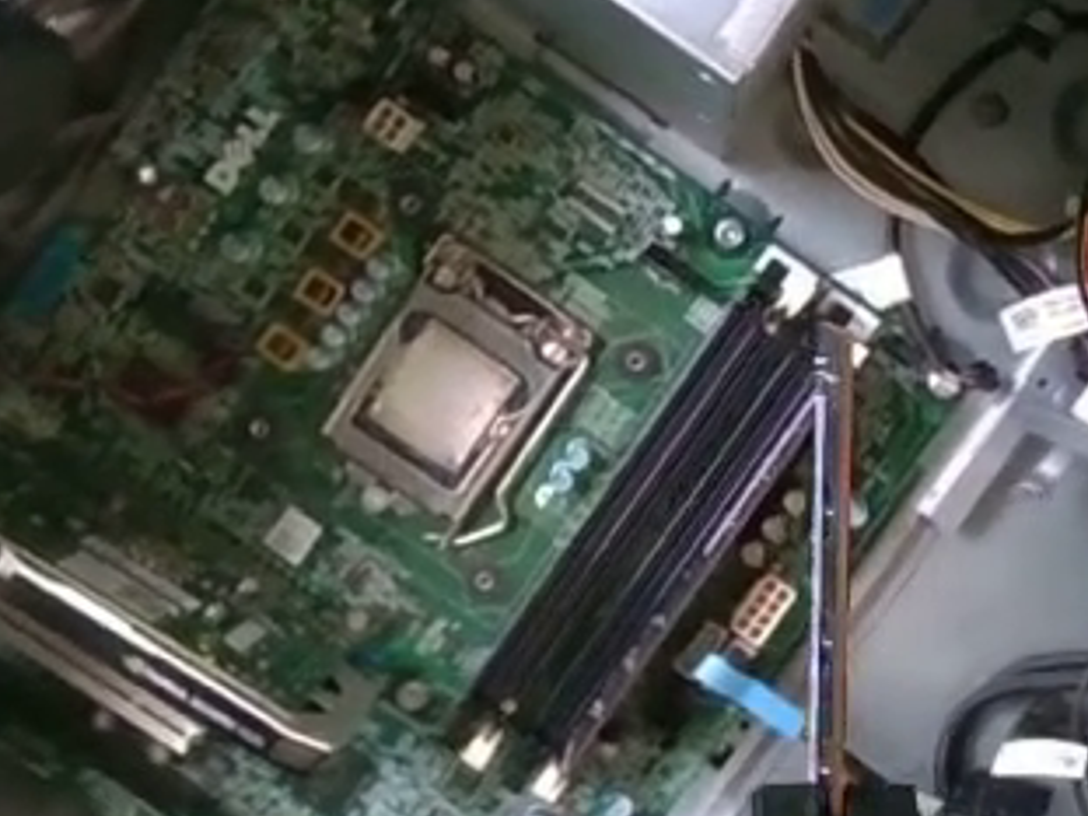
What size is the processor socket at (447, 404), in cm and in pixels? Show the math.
Actual span ≈ 6.6 cm
Opposite edges: (394, 488), (523, 288)
Apparent span = √((523 - 394)² + (488 - 288)²) = 238 px
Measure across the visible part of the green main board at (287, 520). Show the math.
Actual span ≈ 24.3 cm
Opposite edges: (91, 802), (583, 100)
Apparent span = √((583 - 91)² + (802 - 100)²) = 857 px
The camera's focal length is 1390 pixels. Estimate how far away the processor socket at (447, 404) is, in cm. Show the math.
Depth = focal length · actual span / apparent span = 1390 · 6.6 / 238 = 38.5 cm
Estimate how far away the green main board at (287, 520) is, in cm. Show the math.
Depth = focal length · actual span / apparent span = 1390 · 24.3 / 857 = 39.4 cm
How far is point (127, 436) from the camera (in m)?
0.384
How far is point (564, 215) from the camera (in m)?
0.380
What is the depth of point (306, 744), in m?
0.322
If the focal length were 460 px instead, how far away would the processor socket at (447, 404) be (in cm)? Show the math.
Depth = focal length · actual span / apparent span = 460 · 6.6 / 238 = 12.8 cm
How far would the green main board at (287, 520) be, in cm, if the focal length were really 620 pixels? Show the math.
Depth = focal length · actual span / apparent span = 620 · 24.3 / 857 = 17.6 cm
